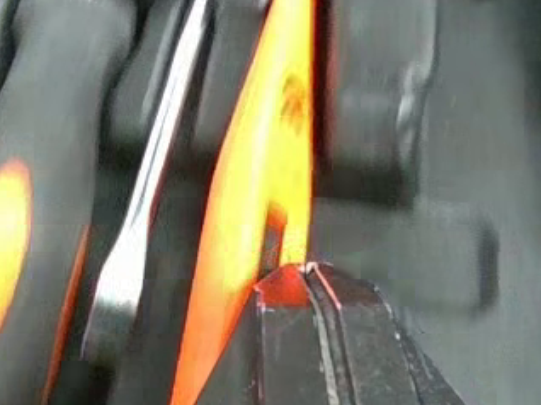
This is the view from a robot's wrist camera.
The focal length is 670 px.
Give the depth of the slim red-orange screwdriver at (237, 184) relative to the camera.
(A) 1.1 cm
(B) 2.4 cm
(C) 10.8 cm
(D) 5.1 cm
(C) 10.8 cm
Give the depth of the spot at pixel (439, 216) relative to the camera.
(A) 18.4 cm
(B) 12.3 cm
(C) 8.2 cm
(B) 12.3 cm
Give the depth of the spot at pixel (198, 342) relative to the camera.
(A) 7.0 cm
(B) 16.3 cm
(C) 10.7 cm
(C) 10.7 cm
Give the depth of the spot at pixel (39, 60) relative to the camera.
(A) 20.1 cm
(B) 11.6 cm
(B) 11.6 cm
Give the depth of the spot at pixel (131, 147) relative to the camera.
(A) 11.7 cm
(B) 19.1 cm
(A) 11.7 cm
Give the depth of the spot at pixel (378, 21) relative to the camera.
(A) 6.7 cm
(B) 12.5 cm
(B) 12.5 cm
